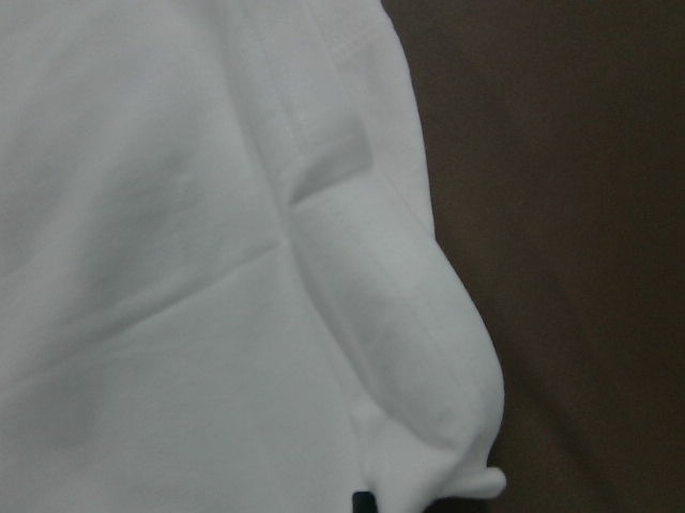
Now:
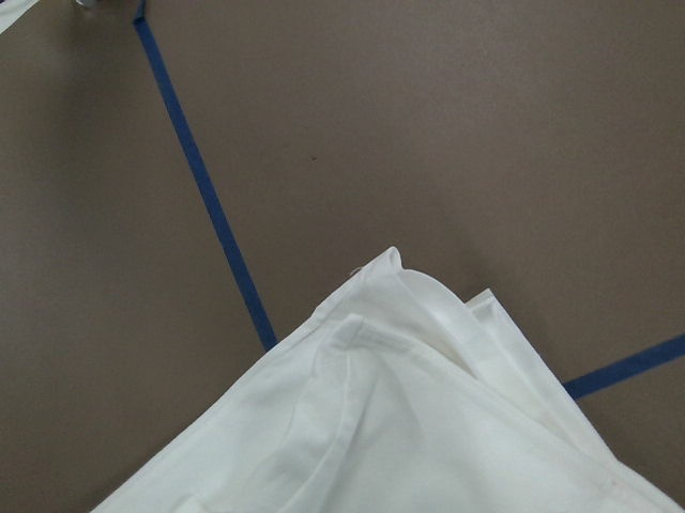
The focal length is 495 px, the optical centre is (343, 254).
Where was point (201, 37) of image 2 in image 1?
out of view
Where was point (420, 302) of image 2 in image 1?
out of view
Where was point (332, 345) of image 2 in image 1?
out of view
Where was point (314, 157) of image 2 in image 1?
out of view
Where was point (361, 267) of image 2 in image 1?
out of view
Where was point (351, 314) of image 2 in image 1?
out of view
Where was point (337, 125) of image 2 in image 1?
out of view
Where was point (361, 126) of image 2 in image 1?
out of view
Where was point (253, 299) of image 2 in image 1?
out of view
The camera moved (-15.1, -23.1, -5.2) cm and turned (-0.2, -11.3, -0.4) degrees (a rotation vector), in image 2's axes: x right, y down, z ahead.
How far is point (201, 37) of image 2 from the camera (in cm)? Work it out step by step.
In image 1: out of view, so can't triangulate
Estimated depth ~ 34.0 cm
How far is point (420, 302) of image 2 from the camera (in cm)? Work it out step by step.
In image 1: out of view, so can't triangulate
Estimated depth ~ 28.0 cm
